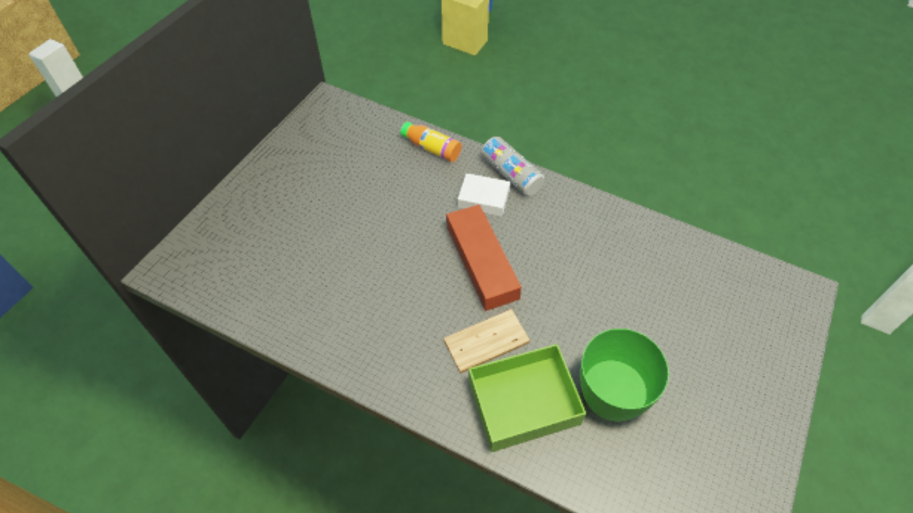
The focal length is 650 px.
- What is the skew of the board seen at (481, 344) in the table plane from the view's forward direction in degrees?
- 66°
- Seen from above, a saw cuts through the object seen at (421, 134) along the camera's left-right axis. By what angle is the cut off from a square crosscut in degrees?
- 57°
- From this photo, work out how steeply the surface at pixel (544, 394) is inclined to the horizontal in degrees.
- 0°
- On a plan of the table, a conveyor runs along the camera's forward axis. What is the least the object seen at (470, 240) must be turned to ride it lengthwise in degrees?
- 20°
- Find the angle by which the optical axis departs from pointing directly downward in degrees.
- 35°
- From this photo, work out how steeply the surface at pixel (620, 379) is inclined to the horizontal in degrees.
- 0°
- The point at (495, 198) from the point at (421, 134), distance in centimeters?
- 21cm
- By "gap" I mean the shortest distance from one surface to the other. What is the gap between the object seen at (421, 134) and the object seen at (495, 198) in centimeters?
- 5cm
